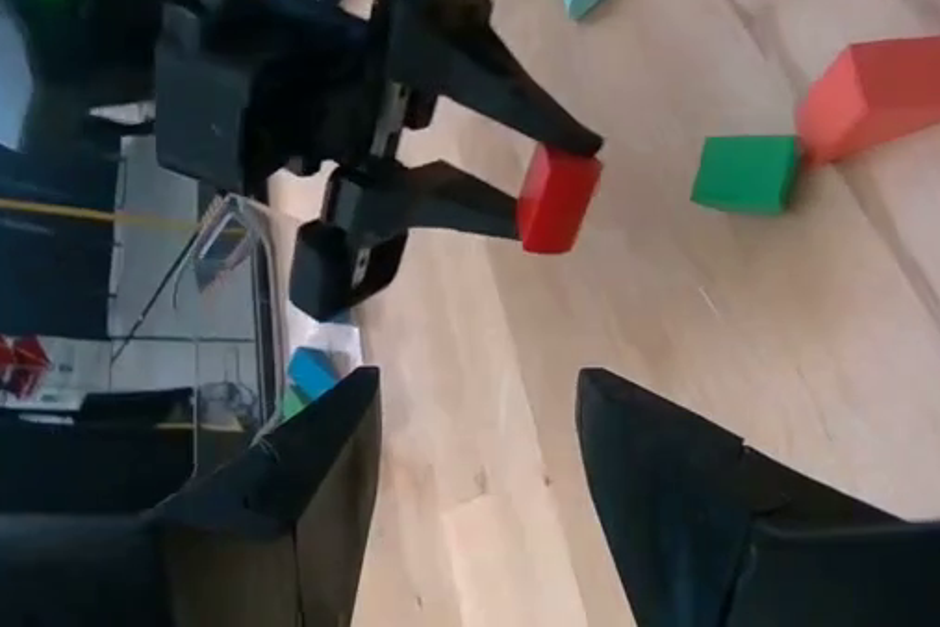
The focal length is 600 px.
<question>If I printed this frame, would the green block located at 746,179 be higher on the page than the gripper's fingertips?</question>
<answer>Yes.</answer>
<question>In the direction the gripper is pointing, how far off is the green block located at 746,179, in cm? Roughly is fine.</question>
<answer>Looks like 15 cm.</answer>
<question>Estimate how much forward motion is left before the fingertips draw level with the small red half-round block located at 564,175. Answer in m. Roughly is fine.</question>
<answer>Roughly 0.10 m ahead of the tips.</answer>
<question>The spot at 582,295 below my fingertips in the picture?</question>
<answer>No.</answer>
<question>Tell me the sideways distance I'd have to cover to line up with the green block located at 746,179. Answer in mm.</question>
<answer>121 mm right to line up with the green block located at 746,179.</answer>
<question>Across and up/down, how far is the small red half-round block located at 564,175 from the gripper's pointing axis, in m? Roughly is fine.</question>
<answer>In the gripper's own frame, pointing the fingers straight at the small red half-round block located at 564,175 calls for a shift of 0.03 m right and 0.03 m up.</answer>
